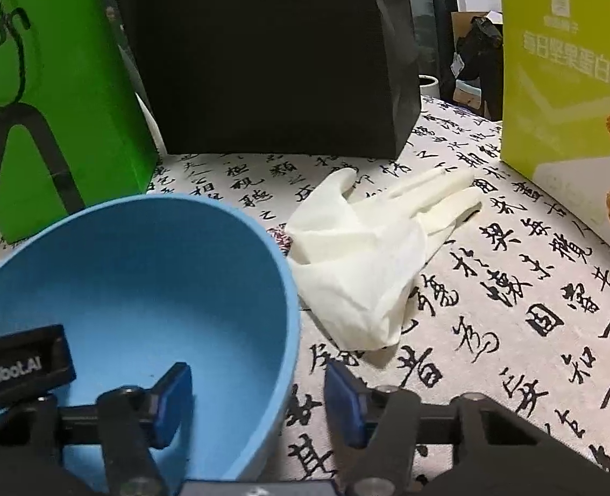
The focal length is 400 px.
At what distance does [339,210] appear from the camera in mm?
239

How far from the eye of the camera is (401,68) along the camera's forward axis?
311mm

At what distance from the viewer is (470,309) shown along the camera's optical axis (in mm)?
192

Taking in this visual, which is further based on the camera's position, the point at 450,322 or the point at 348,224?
the point at 348,224

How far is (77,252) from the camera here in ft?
0.526

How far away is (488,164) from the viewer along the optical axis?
30.4 cm

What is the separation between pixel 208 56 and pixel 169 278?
24.8cm

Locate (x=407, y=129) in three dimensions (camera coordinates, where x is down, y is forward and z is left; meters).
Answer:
(-0.108, 0.347, -0.095)

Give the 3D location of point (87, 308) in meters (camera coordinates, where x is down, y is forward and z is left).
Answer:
(0.028, 0.168, 0.102)

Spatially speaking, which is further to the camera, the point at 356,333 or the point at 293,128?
the point at 293,128

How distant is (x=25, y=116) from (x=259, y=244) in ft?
0.980

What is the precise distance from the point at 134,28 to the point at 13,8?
0.131 m

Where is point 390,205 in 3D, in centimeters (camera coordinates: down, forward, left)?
(-2.7, 24.8, -5.4)

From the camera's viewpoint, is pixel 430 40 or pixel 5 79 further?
pixel 430 40

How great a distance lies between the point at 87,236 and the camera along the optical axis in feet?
0.524

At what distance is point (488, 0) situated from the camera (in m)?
2.000

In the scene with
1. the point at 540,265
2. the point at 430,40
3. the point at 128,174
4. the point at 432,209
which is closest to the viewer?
the point at 540,265

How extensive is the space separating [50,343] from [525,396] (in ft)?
0.617

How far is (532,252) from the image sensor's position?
0.216m

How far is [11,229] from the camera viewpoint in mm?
338

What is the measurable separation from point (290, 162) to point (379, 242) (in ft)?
0.559

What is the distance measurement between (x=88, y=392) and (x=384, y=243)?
0.542ft

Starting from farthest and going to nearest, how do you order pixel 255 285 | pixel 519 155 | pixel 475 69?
pixel 475 69 → pixel 519 155 → pixel 255 285
